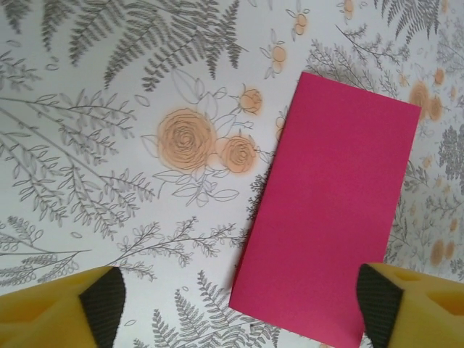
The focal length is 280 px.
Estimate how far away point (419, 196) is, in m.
0.352
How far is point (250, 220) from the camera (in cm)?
21.7
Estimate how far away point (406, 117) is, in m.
0.215
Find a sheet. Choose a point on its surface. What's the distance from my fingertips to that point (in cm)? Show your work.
Where the fingertips would meet: at (239, 277), depth ≈ 9.4 cm
Sheet: at (333, 210), depth ≈ 20.8 cm
Forward = object depth − fingertip depth = 20.8 − 9.4 = 11.4 cm
Right of the fingertips ≈ 7.1 cm
Down from the fingertips ≈ -0.8 cm
Total distance = √(forward² + right² + down²) = √(11.4² + 7.1² + (-0.8)²) = 13.5 cm
